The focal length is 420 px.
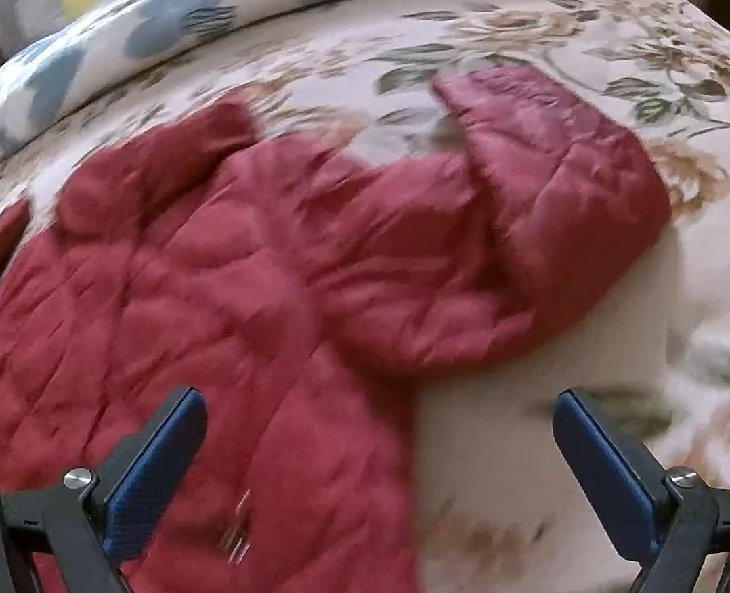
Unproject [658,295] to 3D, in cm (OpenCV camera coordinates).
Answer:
(18.0, 0.3, 21.0)

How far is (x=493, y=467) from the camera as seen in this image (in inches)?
7.65

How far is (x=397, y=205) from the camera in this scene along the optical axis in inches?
9.90

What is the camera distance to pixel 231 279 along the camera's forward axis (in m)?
0.274

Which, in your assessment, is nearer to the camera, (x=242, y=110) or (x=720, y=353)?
(x=720, y=353)

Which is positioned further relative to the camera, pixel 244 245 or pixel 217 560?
pixel 244 245

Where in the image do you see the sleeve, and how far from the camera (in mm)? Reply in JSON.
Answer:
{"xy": [559, 183], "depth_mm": 197}

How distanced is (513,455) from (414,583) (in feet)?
0.272

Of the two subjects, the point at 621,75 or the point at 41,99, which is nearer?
the point at 621,75

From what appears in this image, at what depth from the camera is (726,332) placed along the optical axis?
0.589 feet

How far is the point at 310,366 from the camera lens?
228 millimetres

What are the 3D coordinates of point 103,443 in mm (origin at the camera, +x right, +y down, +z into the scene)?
(-179, 104, 233)

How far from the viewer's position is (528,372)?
0.708 feet

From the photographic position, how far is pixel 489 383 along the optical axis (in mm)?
220

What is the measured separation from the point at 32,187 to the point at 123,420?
0.676 m

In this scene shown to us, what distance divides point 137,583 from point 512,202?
0.296m

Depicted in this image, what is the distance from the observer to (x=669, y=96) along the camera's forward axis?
0.943 feet

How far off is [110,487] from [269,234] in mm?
235
